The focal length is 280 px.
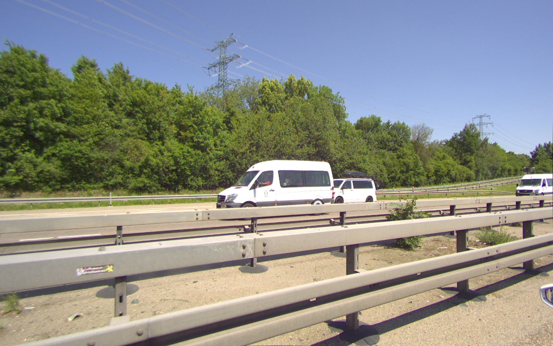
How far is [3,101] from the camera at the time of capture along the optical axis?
22.9 metres

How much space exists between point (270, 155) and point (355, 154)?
17.1 meters

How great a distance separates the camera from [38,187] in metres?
23.6

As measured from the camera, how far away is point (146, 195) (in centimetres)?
2438

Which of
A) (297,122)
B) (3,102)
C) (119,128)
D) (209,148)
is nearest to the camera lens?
(3,102)

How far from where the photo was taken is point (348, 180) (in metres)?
16.4

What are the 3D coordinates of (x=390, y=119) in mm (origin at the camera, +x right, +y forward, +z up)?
(24774, 63079, 11883)

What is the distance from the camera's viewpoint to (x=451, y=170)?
75.5 metres

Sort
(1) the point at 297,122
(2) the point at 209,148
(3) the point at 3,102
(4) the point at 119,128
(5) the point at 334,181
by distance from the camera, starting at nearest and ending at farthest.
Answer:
(5) the point at 334,181, (3) the point at 3,102, (4) the point at 119,128, (2) the point at 209,148, (1) the point at 297,122

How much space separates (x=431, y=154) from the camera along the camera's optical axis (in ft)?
237

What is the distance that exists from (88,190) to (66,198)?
434cm

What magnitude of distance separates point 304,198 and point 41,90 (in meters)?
25.2

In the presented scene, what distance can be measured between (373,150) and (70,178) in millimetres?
50739

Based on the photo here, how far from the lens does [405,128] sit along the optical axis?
203 feet

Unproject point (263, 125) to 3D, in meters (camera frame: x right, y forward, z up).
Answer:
(-1.96, 37.92, 6.31)

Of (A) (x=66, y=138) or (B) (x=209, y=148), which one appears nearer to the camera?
(A) (x=66, y=138)

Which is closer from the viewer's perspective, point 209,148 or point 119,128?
point 119,128

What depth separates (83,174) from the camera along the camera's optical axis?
2570 cm

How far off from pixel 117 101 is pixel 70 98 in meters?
5.10

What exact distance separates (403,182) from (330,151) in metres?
25.5

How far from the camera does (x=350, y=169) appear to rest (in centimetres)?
1536

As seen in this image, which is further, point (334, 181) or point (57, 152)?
point (57, 152)

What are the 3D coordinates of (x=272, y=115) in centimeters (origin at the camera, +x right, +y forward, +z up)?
(-74, 3711, 749)
